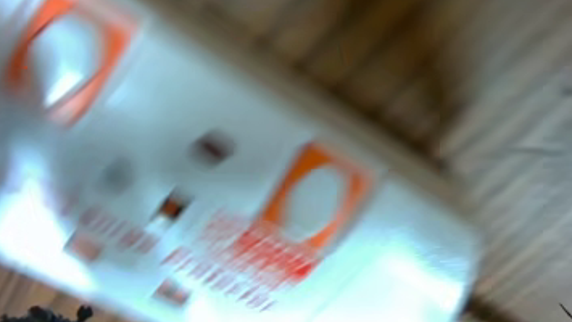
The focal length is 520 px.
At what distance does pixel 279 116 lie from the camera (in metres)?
0.104

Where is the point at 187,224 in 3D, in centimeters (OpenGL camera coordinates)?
(-2.0, -1.3, -11.3)

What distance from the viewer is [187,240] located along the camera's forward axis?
115 millimetres

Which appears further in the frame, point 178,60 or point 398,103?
point 398,103

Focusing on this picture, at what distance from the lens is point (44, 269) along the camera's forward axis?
4.83 inches

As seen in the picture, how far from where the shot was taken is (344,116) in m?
0.117

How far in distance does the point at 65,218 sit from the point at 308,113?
0.056m

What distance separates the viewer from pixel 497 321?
0.510 ft

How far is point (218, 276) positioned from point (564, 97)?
90 millimetres

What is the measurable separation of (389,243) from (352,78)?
3.8cm

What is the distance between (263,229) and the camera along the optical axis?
11.2 centimetres

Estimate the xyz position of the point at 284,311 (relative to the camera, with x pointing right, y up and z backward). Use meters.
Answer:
(0.000, -0.035, -0.124)

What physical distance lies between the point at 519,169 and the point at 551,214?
18 mm

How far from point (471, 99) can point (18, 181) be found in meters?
0.100

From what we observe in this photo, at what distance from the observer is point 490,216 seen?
13.5 centimetres

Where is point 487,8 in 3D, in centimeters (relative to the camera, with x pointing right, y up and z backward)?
(4.3, 3.3, -10.7)

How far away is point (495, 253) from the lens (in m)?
0.142

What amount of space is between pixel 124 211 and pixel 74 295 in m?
0.075

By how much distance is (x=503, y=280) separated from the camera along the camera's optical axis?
0.481 ft

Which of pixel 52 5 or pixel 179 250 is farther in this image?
pixel 179 250
